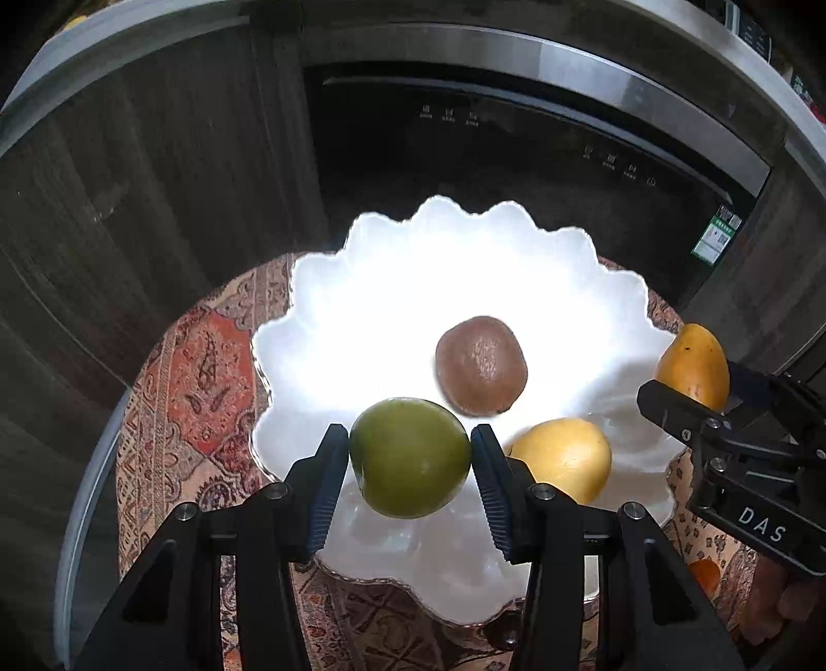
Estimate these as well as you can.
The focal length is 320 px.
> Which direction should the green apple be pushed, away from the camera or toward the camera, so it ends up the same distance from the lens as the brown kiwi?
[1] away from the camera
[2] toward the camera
[1] away from the camera
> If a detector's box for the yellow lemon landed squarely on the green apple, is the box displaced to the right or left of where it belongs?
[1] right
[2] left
[2] left
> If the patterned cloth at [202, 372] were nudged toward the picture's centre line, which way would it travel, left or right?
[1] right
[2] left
[1] right
